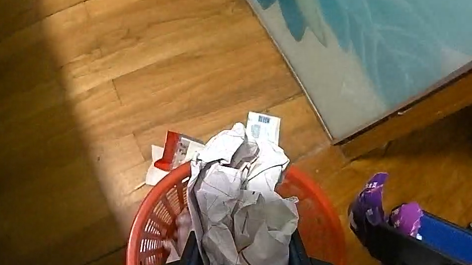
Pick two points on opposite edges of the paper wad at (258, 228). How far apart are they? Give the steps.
Real size ≈ 4.0 cm
Opposite edges: (194, 228), (295, 228)
Size in pixels = 295 − 194 = 101 px
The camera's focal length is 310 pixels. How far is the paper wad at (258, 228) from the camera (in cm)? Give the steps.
Distance = focal length × real size / size in pixels = 310 × 4.0 / 101 = 12.3 cm
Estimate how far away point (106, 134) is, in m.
0.602
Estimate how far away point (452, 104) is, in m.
0.427
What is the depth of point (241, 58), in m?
0.725
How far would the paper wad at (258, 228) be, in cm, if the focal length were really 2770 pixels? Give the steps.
Distance = focal length × real size / size in pixels = 2770 × 4.0 / 101 = 109.7 cm
